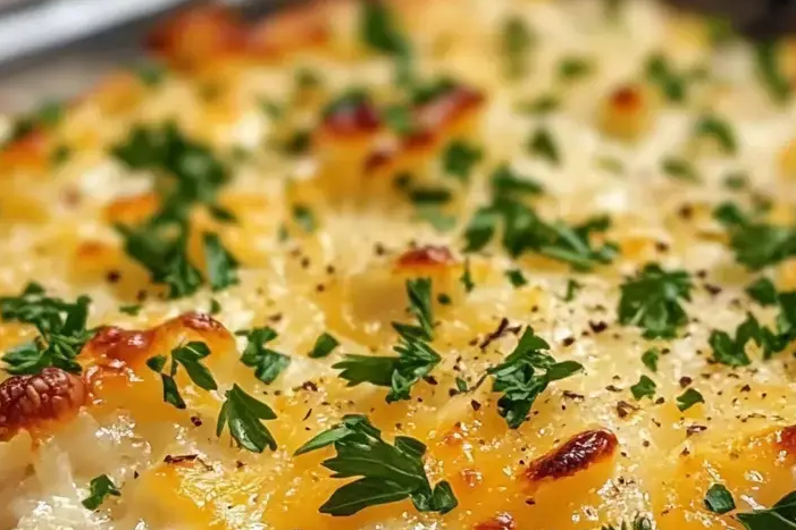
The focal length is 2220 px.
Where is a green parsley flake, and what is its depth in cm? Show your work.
Position in the image: (377, 470)
Edges: (309, 442), (457, 503)
Size in the image = √((457 − 309)² + (503 − 442)²) = 160 px
True size ≈ 2.0 cm
Distance from the camera = focal length × true size / size in the image = 2220 × 2.0 / 160 = 27.8 cm
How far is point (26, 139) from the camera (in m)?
0.379
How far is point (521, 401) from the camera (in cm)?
28.9
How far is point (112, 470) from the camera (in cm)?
28.8
